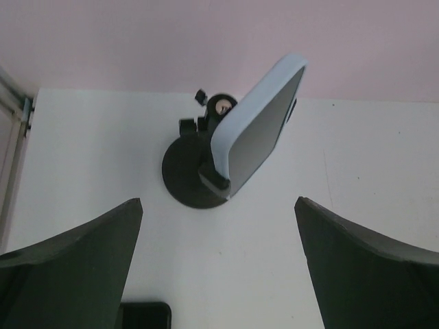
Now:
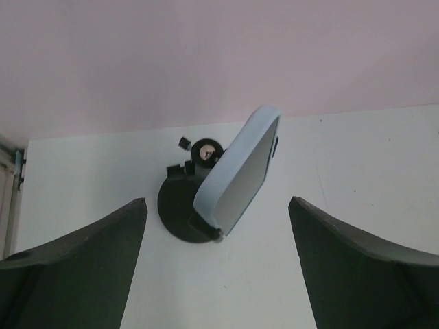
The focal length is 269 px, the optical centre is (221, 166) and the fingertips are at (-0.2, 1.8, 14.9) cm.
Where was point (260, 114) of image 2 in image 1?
[285, 61]
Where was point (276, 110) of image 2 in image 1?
[302, 59]
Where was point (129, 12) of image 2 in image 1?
out of view
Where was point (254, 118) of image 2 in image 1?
[279, 66]
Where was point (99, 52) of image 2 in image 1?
out of view
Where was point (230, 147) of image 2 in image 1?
[250, 93]
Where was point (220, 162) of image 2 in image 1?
[238, 106]
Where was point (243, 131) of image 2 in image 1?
[265, 78]
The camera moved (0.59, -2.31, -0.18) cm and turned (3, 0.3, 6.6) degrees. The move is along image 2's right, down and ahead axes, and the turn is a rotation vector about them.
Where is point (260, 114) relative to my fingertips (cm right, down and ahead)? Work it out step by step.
In image 1: (285, 61)
Lens distortion: small
Corrected for the turn = (285, 61) rotated by (-3, -0.3, -6.6) degrees = (271, 71)
Disparity in y = 71 - 114 = -43 px
Pixels from centre = 71 - 166 = -95 px
Depth = (focal length * move down - pixels from centre * move ahead) / disparity = (269 * (-2.31) - (-95) * (-0.18)) / (-43) = (-621.39 - 17.1) / (-43) = -638.49 / (-43) = 14.8 cm
Right of the camera = (x - centre x) * depth / focal length = (260 - 221) * 14.8 / 269 = 2.1 cm
Down from the camera = (y - centre y) * depth / focal length = (114 - 166) * 14.8 / 269 = -2.9 cm
Offset = (right, down, depth) - fingertips = (2.1, -2.9, 14.8) - (-0.2, 1.8, 14.9) = (2.3, -4.7, -0.1) cm
Between the fingers? no
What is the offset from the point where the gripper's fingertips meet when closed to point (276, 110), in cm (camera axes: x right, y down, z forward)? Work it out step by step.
In image 1: (302, 59)
Lens distortion: small
Corrected for the turn = (302, 59) rotated by (-3, -0.3, -6.6) degrees = (287, 67)
Disparity in y = 67 - 110 = -43 px
Pixels from centre = 67 - 166 = -99 px
Depth = (focal length * move down - pixels from centre * move ahead) / disparity = (269 * (-2.31) - (-99) * (-0.18)) / (-43) = (-621.39 - 17.82) / (-43) = -639.21 / (-43) = 14.9 cm
Right of the camera = (x - centre x) * depth / focal length = (276 - 221) * 14.9 / 269 = 3.0 cm
Down from the camera = (y - centre y) * depth / focal length = (110 - 166) * 14.9 / 269 = -3.1 cm
Offset = (right, down, depth) - fingertips = (3.0, -3.1, 14.9) - (-0.2, 1.8, 14.9) = (3.2, -4.9, 0.0) cm
Between the fingers? no
